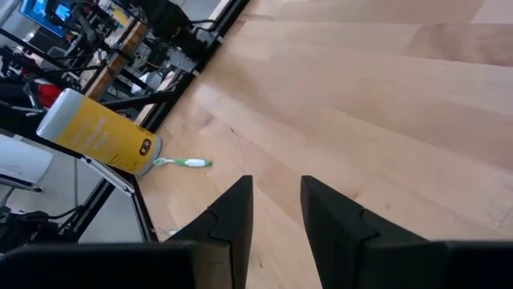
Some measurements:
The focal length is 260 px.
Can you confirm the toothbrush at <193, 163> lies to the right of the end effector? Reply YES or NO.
NO.

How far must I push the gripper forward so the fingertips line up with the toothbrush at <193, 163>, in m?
0.340 metres.

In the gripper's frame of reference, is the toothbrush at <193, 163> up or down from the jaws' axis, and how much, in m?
0.149 metres down.

